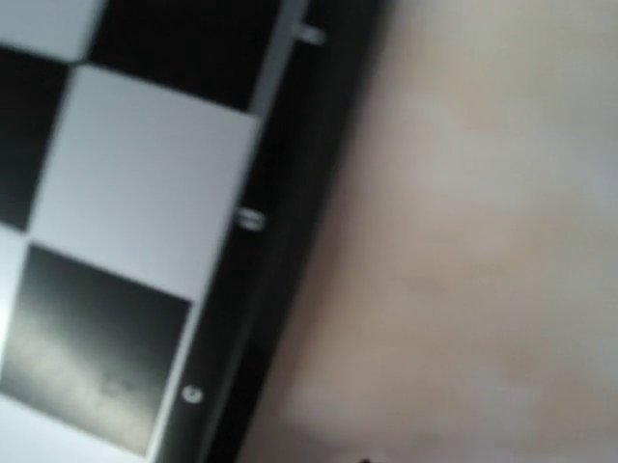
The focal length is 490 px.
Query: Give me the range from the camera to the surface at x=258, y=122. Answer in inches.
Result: 3.9
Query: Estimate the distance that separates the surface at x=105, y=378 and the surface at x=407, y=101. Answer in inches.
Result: 3.5
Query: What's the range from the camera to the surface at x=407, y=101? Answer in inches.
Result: 3.7
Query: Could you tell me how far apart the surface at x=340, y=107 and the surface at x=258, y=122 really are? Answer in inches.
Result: 0.7
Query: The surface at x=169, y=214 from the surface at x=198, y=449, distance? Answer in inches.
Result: 2.1
